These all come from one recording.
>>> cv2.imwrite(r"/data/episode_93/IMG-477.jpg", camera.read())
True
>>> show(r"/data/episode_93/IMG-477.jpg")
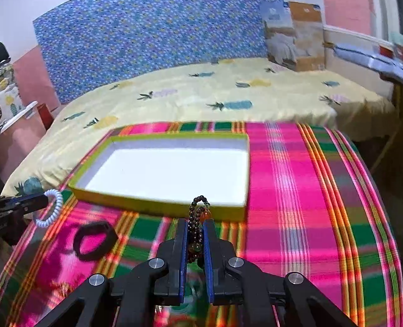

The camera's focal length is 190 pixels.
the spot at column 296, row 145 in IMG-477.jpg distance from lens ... 32 cm.
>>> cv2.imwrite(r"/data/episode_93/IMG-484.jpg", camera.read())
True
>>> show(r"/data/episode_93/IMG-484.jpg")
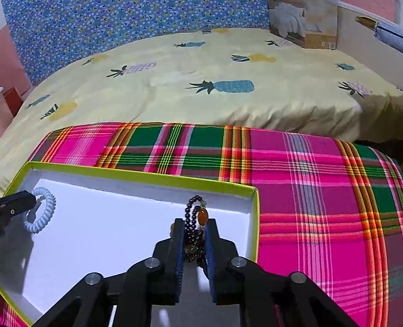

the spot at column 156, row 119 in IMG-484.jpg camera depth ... 38 cm.
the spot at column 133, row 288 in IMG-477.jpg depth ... 5 cm.
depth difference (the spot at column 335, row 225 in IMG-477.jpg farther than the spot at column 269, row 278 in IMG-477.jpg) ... 13 cm.
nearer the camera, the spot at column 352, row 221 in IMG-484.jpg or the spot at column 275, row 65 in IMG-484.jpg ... The spot at column 352, row 221 in IMG-484.jpg.
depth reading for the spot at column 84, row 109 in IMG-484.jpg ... 48 cm.
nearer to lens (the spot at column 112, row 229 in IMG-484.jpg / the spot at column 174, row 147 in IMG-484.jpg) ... The spot at column 112, row 229 in IMG-484.jpg.
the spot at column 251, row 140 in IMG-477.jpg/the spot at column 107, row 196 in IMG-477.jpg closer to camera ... The spot at column 107, row 196 in IMG-477.jpg.
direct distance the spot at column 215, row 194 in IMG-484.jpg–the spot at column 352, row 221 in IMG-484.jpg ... 13 cm.
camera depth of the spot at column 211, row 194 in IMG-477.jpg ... 26 cm.
